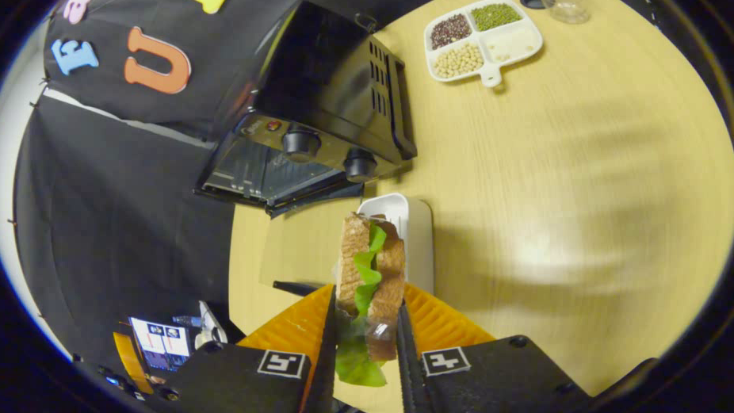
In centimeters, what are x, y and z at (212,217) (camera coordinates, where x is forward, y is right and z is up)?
(115.8, -79.4, -8.3)

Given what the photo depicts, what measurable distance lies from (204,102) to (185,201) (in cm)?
56.9

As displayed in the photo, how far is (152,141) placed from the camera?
2.939ft

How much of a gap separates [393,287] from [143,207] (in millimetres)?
1353

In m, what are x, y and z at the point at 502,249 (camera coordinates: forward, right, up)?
(0.182, 0.108, -0.041)

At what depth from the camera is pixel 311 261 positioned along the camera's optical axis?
15.06 inches

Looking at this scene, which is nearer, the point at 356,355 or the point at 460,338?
the point at 460,338

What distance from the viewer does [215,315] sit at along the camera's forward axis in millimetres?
963

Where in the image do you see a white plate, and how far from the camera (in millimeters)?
(407, 227), 209 millimeters

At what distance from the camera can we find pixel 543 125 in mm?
171

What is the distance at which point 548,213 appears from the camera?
0.523 feet

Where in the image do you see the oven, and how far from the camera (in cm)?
(328, 100), 20.4 cm

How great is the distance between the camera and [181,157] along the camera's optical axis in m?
0.990

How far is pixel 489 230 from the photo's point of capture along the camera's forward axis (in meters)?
0.195

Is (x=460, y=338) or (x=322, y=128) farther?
(x=322, y=128)

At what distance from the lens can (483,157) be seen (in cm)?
21.1

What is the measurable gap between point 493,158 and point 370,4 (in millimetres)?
492

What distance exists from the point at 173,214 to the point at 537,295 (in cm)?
141.0

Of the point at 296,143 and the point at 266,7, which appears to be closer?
the point at 296,143
